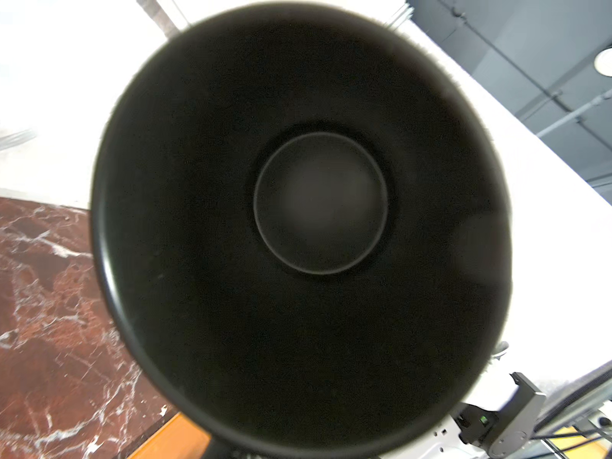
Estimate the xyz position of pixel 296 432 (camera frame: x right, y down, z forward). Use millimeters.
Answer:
(-3, 45, 62)

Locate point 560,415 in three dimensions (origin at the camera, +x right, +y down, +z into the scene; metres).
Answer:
(0.614, 0.424, 0.696)

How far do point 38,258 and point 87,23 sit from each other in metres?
0.32

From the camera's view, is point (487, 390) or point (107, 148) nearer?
point (107, 148)

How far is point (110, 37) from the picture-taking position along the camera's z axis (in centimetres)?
35.0

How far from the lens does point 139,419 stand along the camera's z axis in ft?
1.10

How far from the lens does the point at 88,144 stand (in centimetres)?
44.1

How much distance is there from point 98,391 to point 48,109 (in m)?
0.39

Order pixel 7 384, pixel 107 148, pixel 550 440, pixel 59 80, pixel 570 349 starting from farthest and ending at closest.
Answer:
pixel 570 349 → pixel 550 440 → pixel 59 80 → pixel 7 384 → pixel 107 148

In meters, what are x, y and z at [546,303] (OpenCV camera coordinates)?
(0.632, 0.183, 0.752)

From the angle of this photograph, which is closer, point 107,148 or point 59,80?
point 107,148

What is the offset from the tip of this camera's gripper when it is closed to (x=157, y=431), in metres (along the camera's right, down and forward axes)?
(-0.199, 0.214, 0.249)

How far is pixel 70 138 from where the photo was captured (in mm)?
410

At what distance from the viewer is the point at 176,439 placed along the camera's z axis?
36.2 cm

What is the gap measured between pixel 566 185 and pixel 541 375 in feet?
1.56

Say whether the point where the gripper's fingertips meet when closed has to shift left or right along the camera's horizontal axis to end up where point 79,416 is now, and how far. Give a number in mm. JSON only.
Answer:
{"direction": "left", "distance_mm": 260}

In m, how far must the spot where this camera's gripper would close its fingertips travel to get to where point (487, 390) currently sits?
0.38

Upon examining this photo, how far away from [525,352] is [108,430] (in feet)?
3.11

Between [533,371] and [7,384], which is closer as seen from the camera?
[7,384]

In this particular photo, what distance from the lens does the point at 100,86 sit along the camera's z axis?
38.7 cm

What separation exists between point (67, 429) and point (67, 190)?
41.1 centimetres

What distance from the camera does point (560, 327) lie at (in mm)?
747

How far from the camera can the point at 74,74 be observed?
350 mm

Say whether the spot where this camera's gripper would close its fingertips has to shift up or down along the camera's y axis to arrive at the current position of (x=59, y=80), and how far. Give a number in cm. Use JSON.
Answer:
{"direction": "up", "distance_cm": 25.5}

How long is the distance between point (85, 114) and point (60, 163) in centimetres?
10.3

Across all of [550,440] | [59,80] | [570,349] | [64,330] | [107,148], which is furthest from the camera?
[570,349]

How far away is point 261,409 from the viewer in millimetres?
63
